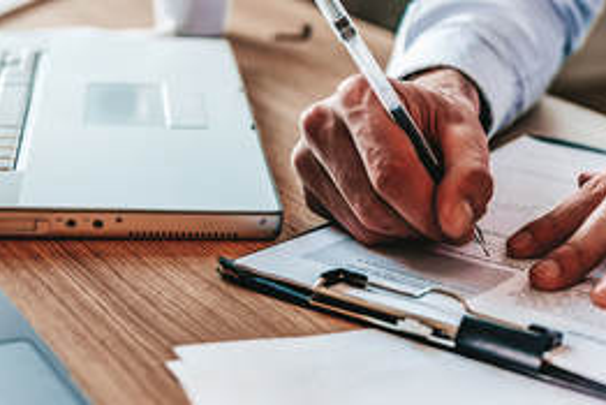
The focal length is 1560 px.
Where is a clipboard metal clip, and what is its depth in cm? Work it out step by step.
Position in the image: (435, 329)
Edge pixels: (313, 285), (558, 345)
Size in pixels = sqrt((558 - 313)^2 + (345 - 285)^2) = 252 px
Physical size: about 10.1 cm
Distance from the camera = focal length * physical size / size in pixels = 1560 * 10.1 / 252 = 62.5 cm
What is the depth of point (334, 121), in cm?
74.7
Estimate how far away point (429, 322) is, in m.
0.641
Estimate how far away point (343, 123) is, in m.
0.744
